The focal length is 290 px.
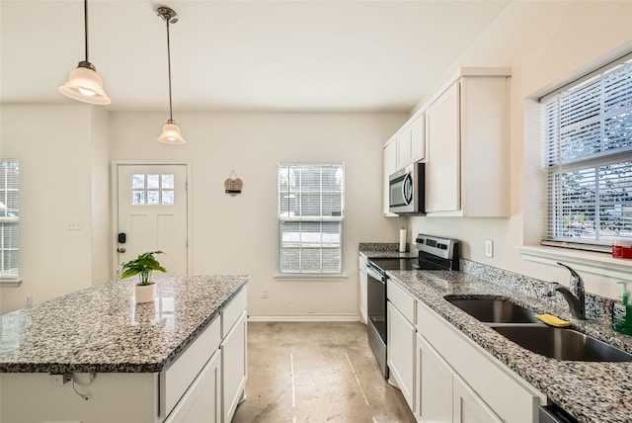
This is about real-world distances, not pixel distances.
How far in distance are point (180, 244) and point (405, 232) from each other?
2969 millimetres

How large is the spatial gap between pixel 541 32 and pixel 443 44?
2.89ft

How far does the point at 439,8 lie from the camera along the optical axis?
1.95 meters

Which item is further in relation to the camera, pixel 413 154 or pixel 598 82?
pixel 413 154

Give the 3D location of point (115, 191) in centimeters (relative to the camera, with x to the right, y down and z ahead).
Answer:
(-270, -27, 386)

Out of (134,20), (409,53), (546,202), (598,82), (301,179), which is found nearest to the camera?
(598,82)

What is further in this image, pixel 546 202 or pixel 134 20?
pixel 134 20

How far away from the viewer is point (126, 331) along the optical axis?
45.0 inches

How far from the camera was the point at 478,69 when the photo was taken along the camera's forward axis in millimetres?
1831

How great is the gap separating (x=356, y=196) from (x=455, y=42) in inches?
79.3

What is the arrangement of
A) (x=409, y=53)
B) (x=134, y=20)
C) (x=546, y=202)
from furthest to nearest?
1. (x=409, y=53)
2. (x=134, y=20)
3. (x=546, y=202)

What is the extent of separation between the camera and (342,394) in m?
2.24

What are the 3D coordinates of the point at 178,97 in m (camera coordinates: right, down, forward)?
(-1.62, -1.34, 3.37)

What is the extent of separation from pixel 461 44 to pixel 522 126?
1077mm

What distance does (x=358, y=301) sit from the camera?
3.84 meters

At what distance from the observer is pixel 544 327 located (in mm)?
1267

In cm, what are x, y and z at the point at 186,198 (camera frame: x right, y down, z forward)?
(-174, -18, 385)

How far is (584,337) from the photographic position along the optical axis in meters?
1.14

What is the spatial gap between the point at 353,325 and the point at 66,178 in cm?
402

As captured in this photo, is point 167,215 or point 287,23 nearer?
point 287,23

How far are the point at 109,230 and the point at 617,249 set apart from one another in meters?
4.82

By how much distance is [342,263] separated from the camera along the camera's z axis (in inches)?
152

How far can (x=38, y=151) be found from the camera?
3.56 meters
